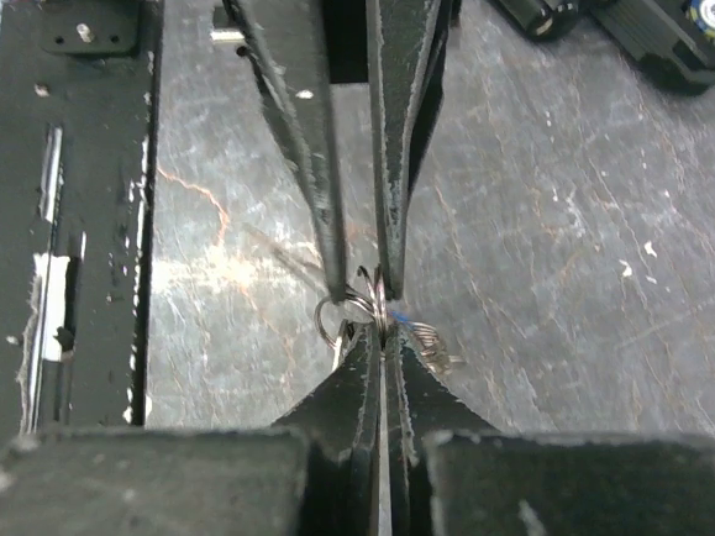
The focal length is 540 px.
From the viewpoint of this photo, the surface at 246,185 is 15 inches away.
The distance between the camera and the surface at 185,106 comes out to 16 inches.
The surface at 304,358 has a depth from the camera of 14 inches.
